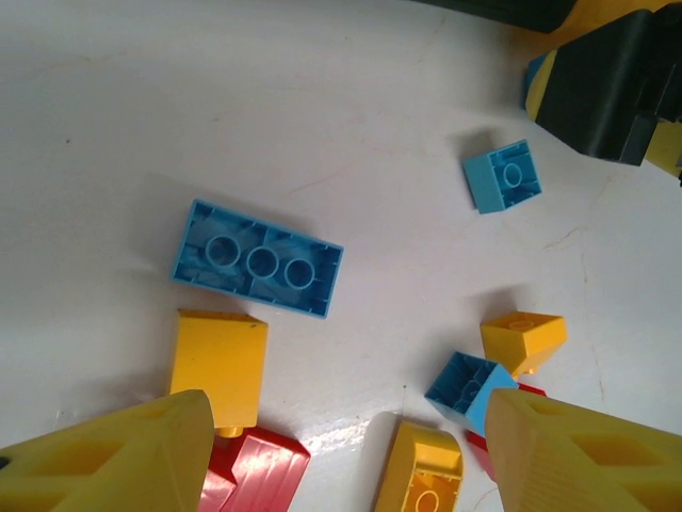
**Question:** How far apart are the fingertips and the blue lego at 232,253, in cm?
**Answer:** Around 9.0 cm to the blue lego at 232,253.

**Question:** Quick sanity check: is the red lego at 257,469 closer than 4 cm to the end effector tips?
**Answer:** nope

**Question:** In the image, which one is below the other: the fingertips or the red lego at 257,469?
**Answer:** The red lego at 257,469 appears below the fingertips in the image.

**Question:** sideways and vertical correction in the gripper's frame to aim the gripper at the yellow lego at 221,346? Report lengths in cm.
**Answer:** Move 4.5 cm left and 2.2 cm down.

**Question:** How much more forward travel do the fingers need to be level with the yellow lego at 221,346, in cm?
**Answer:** 5.1 cm more.

